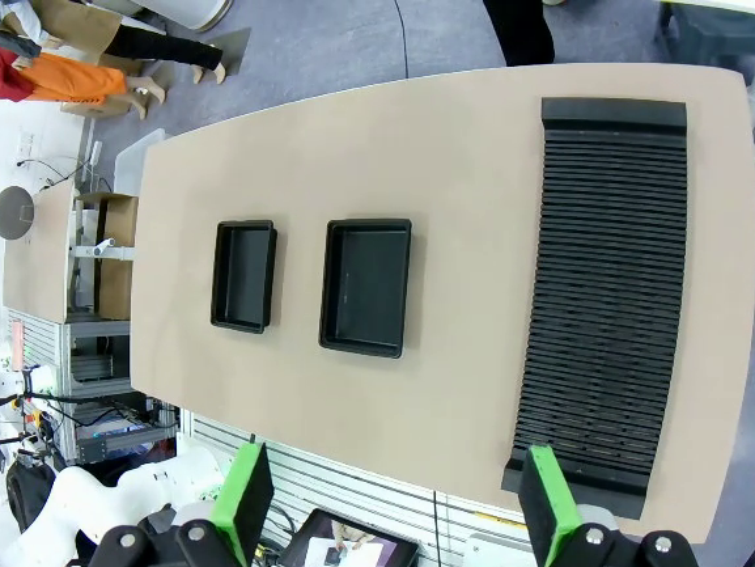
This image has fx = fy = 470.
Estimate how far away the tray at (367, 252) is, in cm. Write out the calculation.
Real span: about 18.9 cm
Edge pixels: (360, 352), (370, 220)
Span in pixels = sqrt((370 - 360)^2 + (352 - 220)^2) = 132 px
Depth = focal length * real span / span in pixels = 470 * 18.9 / 132 = 67.3 cm
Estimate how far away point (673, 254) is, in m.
0.457
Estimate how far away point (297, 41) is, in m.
1.835
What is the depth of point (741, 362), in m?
0.435
